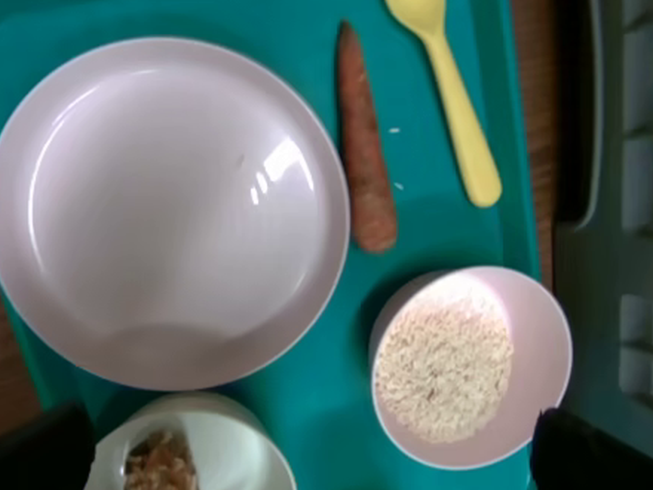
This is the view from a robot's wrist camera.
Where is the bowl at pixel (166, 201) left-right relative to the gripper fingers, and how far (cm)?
8.1 to the left
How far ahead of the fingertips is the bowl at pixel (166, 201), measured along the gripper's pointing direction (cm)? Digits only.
18.2
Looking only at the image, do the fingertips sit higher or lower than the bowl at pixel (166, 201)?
lower
